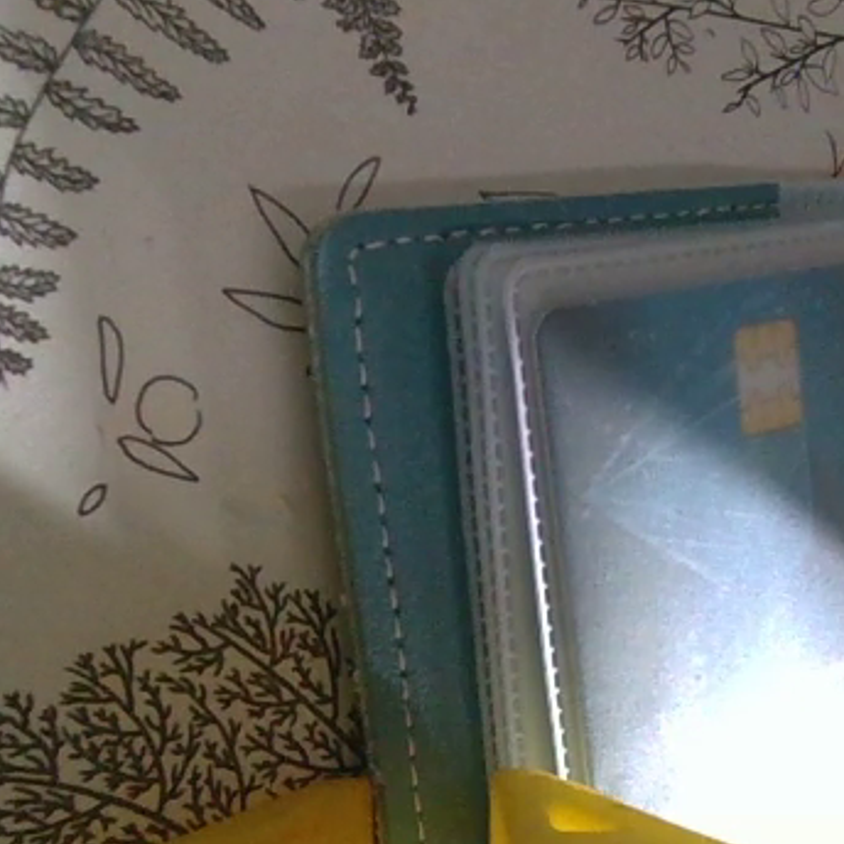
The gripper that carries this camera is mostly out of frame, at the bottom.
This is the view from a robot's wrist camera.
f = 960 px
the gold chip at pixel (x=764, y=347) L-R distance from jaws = Right: 3.4 centimeters
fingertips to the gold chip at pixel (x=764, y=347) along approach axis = 2.5 centimeters
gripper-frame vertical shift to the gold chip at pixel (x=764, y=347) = Up: 4.0 centimeters
